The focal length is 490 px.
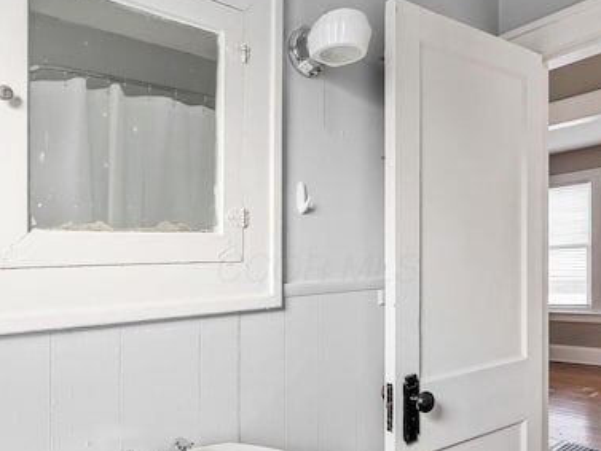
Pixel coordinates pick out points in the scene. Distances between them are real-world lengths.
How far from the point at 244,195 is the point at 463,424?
929 mm

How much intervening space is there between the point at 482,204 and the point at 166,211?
0.96 metres

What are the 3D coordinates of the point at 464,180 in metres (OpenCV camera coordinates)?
(0.49, -0.13, 1.46)

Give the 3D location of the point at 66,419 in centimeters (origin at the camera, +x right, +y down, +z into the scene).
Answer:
(-44, 36, 91)

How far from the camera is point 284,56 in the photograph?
126cm

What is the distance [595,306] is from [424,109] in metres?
5.16

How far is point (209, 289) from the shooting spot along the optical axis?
3.57ft

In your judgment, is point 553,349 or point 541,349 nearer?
point 541,349

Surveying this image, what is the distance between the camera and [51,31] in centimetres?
95

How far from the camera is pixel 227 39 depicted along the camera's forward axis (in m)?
1.16

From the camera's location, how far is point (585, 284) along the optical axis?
5.50 meters

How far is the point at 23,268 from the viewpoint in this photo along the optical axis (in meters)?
0.88

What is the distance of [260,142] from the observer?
3.89 feet

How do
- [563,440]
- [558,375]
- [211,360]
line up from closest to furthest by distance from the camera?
[211,360]
[563,440]
[558,375]

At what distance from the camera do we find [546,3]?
5.69 ft

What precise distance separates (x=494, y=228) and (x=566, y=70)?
182 centimetres

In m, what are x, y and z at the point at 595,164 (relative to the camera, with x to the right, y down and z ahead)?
(3.25, -0.66, 5.40)

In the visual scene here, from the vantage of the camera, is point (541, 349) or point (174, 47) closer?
point (174, 47)

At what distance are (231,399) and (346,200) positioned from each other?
0.60 metres

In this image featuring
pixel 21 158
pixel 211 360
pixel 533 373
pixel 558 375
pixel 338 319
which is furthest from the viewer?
pixel 558 375

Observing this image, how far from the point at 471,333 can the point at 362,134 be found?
673mm

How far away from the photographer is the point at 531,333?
1.63 m

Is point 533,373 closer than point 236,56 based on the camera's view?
No
